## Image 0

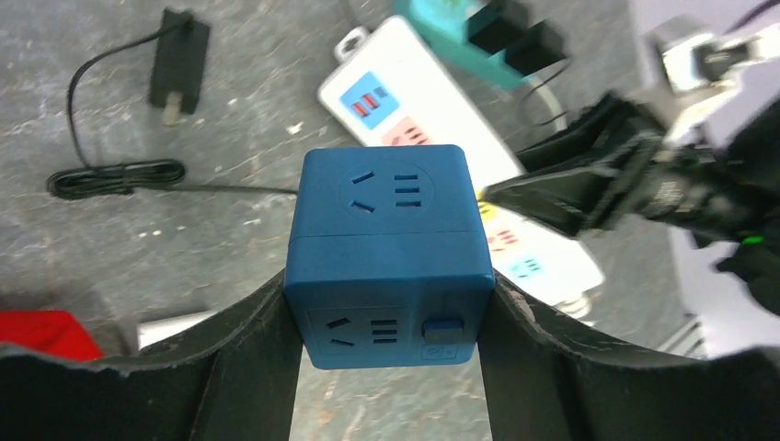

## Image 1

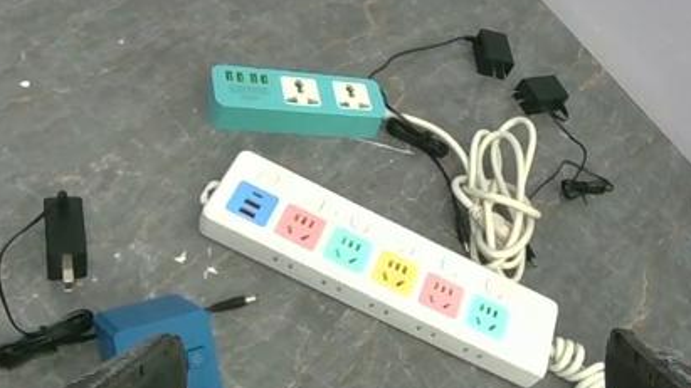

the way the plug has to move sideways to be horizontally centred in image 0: right.
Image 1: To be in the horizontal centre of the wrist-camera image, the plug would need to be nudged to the right.
